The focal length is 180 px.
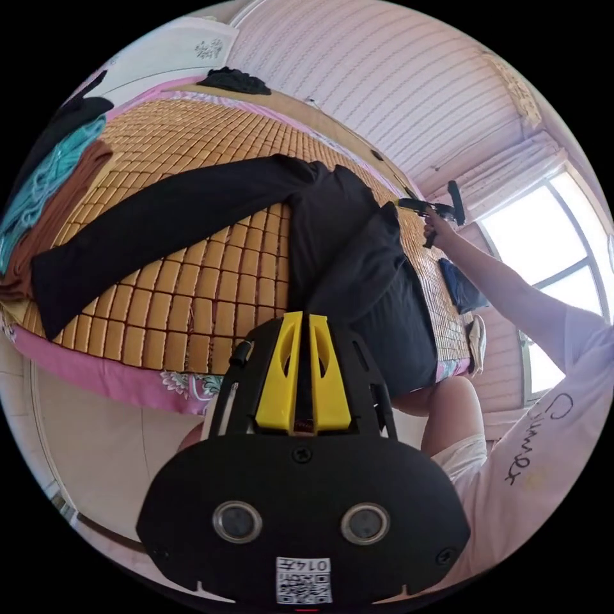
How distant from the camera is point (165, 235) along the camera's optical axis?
17.3cm

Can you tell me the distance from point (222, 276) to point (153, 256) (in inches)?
3.71

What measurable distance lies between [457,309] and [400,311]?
0.681 meters

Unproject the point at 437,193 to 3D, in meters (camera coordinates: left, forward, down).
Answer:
(-1.635, 1.656, -1.536)

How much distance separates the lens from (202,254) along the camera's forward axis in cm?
20.3

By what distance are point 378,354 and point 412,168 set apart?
238.4 centimetres

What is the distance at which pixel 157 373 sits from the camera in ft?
0.475

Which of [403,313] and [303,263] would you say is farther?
[403,313]

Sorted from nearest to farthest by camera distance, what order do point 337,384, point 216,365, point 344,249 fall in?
point 337,384
point 216,365
point 344,249

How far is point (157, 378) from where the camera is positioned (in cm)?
14.5

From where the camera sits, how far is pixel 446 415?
0.414m

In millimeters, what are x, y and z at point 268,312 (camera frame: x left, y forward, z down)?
(53, 228, -1)

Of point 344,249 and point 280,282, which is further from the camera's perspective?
point 344,249

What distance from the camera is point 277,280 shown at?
253mm

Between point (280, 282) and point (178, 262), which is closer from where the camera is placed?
point (178, 262)

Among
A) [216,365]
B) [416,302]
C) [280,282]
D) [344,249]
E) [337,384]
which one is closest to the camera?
[337,384]

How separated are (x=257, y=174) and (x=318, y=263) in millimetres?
223

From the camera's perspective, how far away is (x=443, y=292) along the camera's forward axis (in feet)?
2.281

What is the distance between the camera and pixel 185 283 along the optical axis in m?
0.182

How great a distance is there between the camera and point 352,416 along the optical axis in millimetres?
63

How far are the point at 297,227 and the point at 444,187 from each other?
258.8cm

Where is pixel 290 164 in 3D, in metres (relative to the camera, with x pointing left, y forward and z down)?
(0.044, 0.326, -0.337)

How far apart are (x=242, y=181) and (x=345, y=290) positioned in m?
0.275
